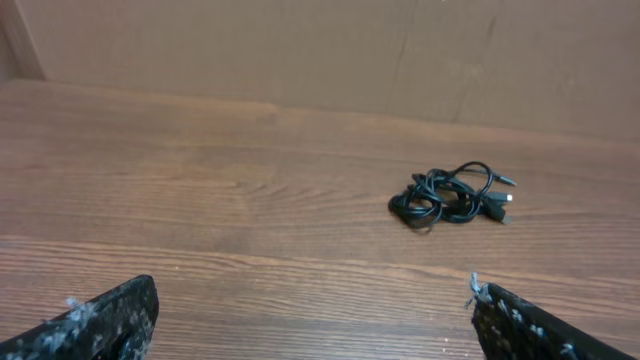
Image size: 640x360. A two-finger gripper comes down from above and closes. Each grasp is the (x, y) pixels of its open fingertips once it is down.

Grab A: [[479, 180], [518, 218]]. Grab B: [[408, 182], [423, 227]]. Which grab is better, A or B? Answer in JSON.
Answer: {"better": "B", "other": "off_balance"}

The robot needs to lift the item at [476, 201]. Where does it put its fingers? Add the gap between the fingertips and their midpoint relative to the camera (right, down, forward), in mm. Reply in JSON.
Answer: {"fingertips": [[407, 182], [428, 228]], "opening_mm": 90, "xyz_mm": [129, 30, 435]}

